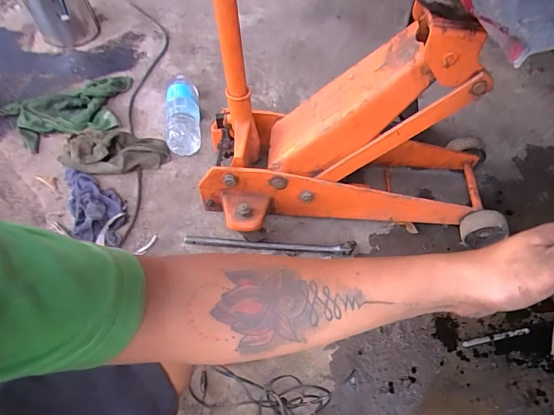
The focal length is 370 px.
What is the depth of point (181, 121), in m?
0.899
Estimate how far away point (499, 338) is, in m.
0.732
